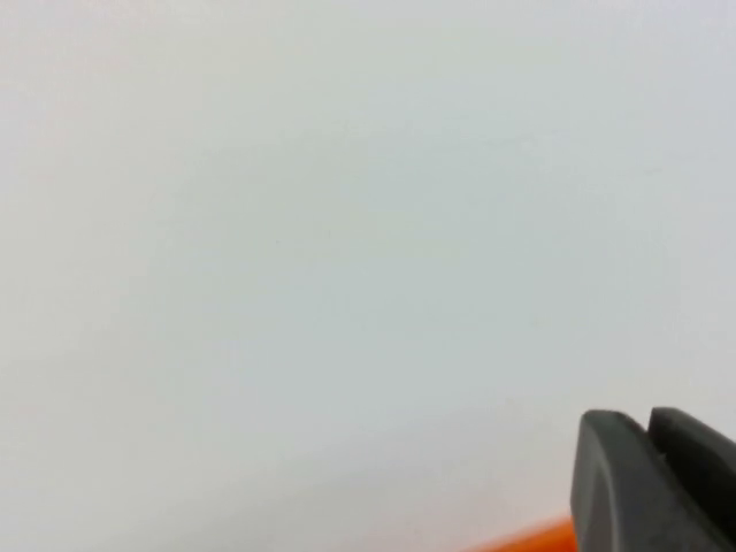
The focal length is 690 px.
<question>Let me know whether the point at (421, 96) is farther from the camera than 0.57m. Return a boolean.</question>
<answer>False</answer>
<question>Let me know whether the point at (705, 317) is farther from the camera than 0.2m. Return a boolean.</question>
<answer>True</answer>
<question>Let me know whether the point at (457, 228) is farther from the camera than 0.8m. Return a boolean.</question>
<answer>False</answer>
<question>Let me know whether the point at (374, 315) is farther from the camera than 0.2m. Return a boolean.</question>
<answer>True</answer>
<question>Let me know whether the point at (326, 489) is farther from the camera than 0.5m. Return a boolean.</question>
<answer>False</answer>
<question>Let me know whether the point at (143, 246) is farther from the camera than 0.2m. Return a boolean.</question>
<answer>True</answer>
